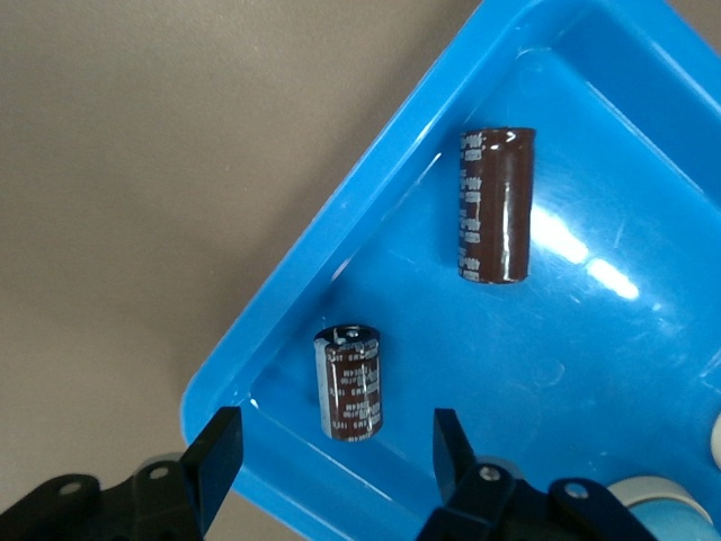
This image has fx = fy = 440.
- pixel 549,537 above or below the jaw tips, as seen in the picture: Below.
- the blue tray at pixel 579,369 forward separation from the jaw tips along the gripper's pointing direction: 5.5 centimeters.
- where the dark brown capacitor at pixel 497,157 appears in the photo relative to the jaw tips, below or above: Above.
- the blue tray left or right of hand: Right.
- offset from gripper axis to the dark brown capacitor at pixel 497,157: Right 6.1 centimeters / up 10.7 centimeters.
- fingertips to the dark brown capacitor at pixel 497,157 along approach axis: 1.2 centimeters.
